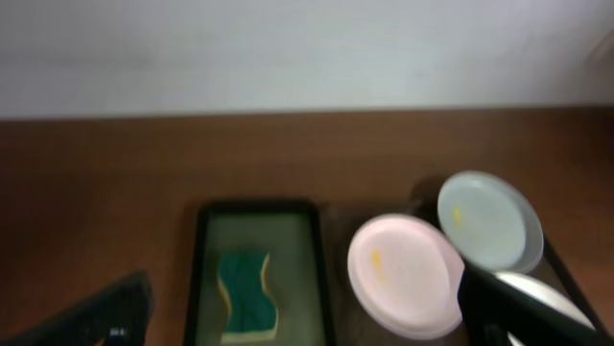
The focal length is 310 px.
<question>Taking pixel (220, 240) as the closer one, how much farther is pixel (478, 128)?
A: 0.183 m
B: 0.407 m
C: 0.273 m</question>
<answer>C</answer>
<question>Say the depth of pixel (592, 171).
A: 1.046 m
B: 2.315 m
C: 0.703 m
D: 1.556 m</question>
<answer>C</answer>
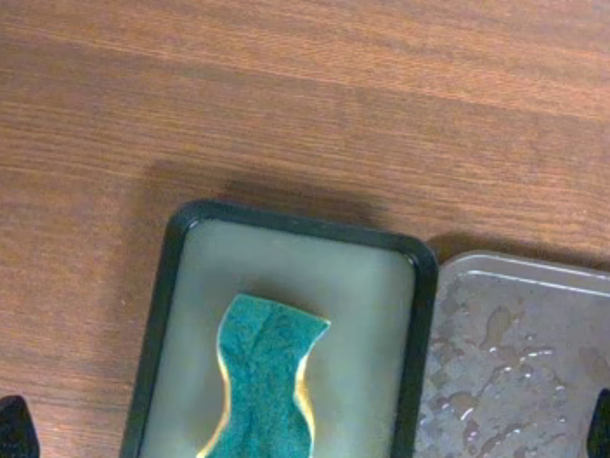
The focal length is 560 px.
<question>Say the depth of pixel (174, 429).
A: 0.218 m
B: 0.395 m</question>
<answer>B</answer>
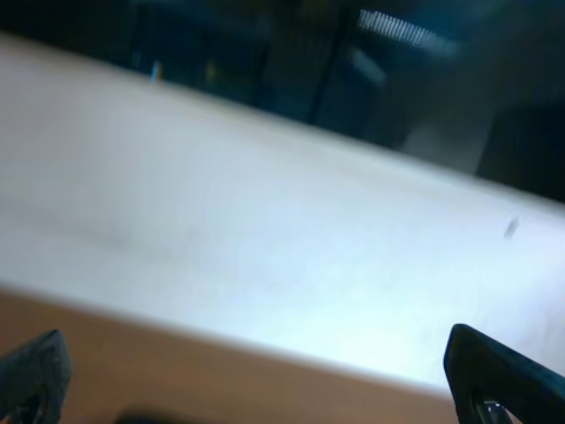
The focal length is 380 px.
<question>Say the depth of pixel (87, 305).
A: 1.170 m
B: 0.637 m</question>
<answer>B</answer>
